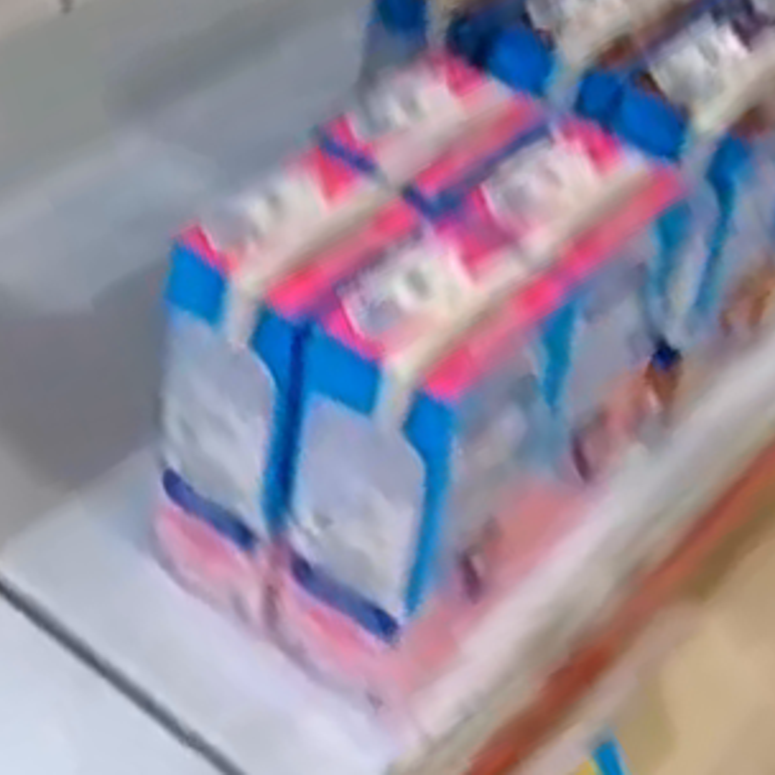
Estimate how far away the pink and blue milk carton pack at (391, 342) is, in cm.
42.2
